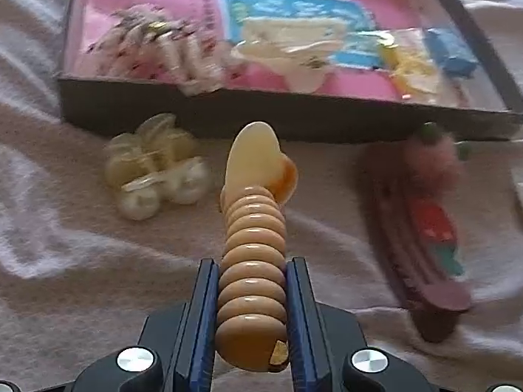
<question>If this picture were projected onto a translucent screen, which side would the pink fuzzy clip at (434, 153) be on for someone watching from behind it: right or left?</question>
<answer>left</answer>
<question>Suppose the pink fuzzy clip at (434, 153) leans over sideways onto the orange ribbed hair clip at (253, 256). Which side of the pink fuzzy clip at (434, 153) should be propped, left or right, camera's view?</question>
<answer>left</answer>
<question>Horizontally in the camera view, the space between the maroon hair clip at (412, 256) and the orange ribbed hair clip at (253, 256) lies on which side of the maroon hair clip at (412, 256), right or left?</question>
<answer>left</answer>
